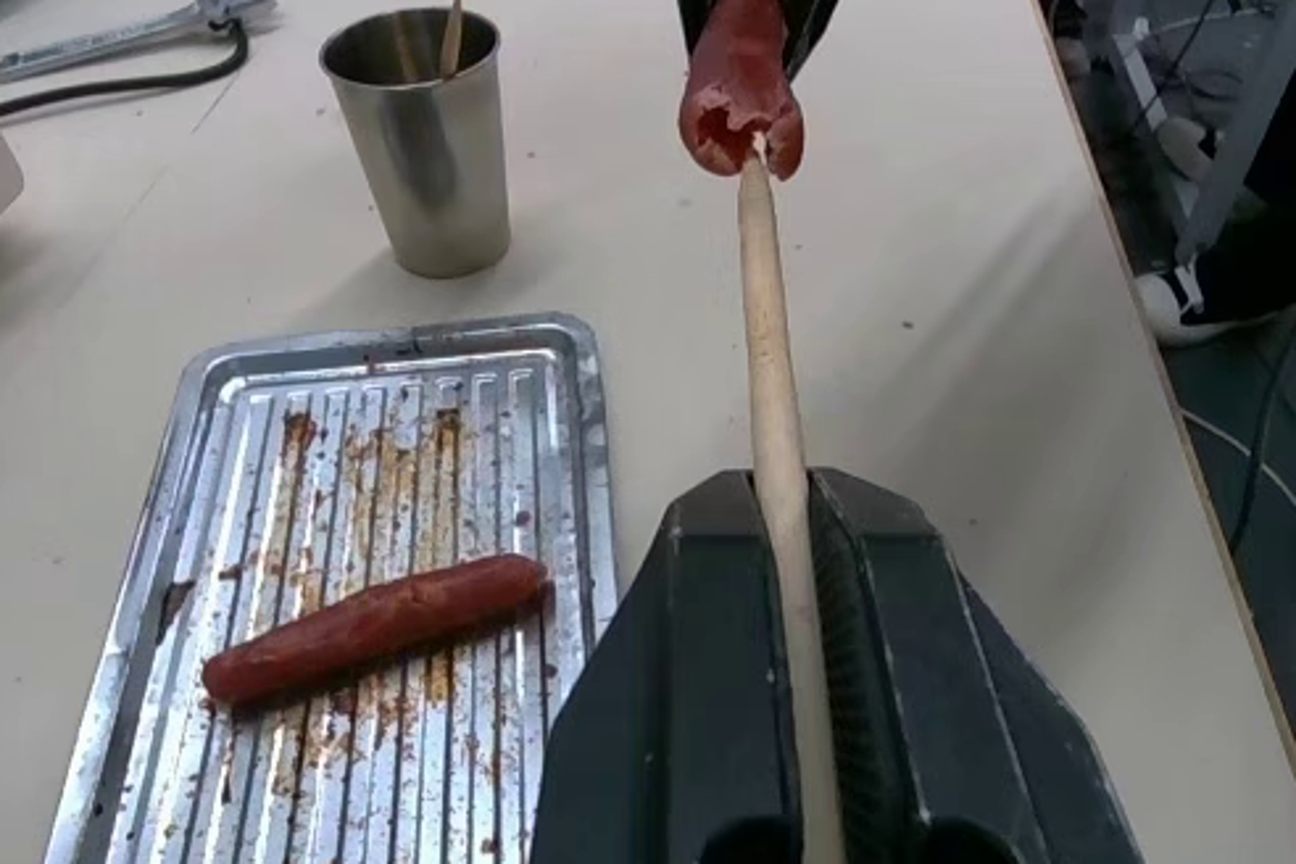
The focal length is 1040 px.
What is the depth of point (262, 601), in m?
0.288
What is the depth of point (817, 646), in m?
0.080
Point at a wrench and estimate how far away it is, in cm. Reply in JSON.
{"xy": [130, 35], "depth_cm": 53.2}
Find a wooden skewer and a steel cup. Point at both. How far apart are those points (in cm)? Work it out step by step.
Wooden skewer: at (773, 409), depth ≈ 10.5 cm
Steel cup: at (420, 135), depth ≈ 34.7 cm
Gap across the image ≈ 14.2 cm
Depth gap = 34.7 - 10.5 = 24.2 cm
Total distance = √(gap across the image² + depth gap²) = √(14.2² + 24.2²) = 28.1 cm
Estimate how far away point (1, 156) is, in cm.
38.3
